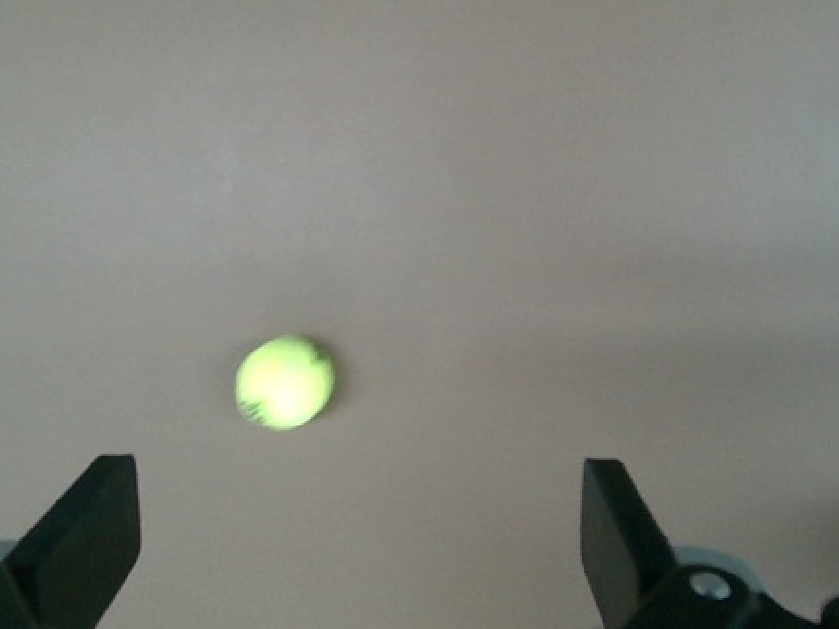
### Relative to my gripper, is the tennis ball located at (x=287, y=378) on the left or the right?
Left

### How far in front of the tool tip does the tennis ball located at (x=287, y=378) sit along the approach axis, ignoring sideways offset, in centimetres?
38.5 cm

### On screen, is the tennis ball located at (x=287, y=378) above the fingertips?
Yes

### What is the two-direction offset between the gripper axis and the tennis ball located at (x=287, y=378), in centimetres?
Left by 7.9 cm, then down by 9.1 cm

